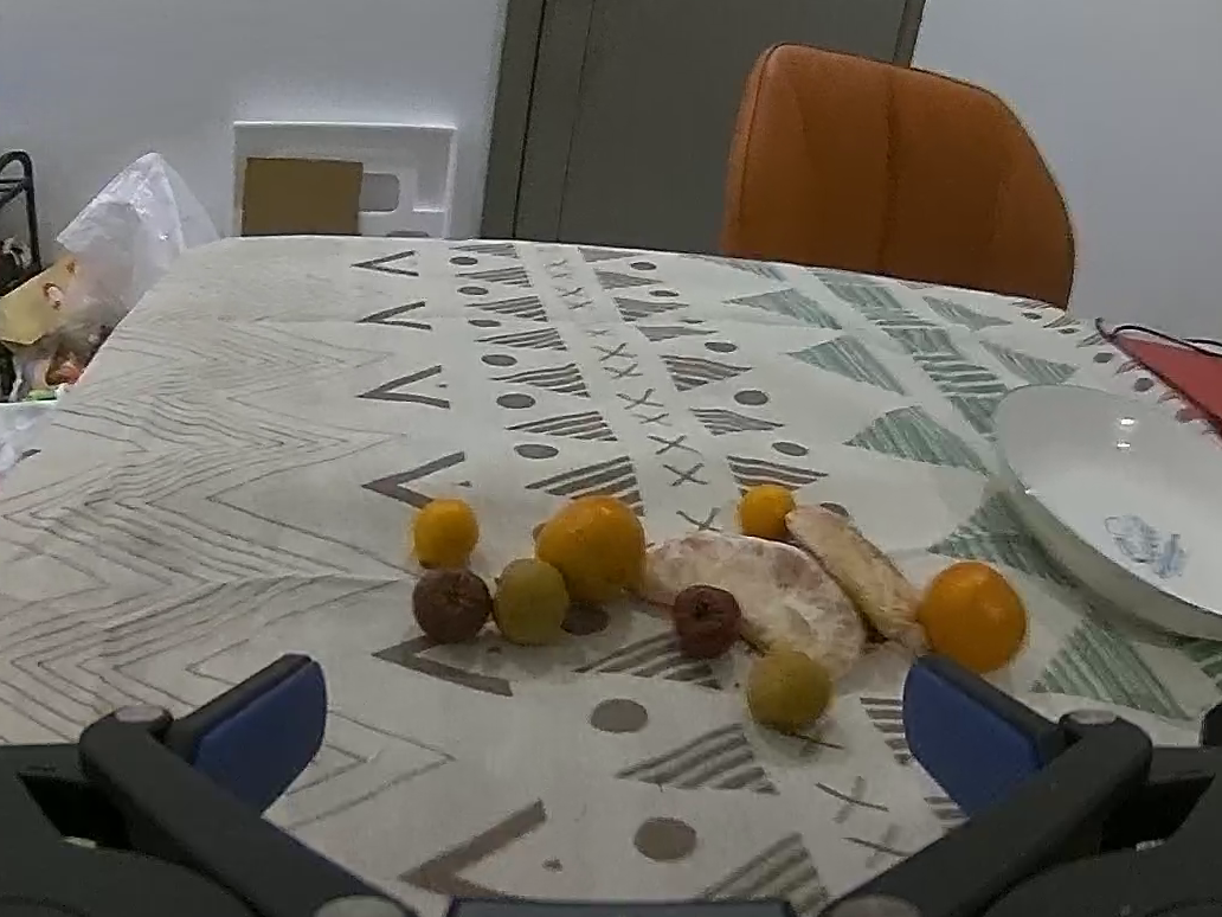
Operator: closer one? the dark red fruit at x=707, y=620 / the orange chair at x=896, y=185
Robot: the dark red fruit
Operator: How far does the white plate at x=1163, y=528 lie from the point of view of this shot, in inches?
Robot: I'd estimate 16.2 in.
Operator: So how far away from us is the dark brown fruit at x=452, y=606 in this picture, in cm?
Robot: Close to 27.6 cm.
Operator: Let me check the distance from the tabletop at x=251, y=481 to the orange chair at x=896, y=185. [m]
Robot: About 0.810 m, straight-line.
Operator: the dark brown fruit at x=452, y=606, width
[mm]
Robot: Close to 26 mm.
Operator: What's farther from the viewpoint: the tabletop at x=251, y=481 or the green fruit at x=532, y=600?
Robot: The tabletop lies farther out.
